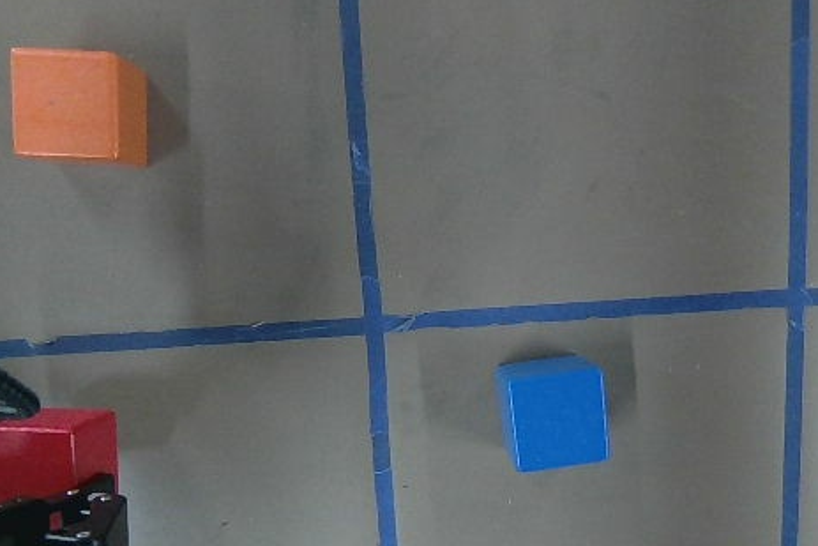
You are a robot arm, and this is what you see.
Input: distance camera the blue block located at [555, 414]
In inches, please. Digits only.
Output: 16.3
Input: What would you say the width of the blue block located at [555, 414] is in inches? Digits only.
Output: 2.1
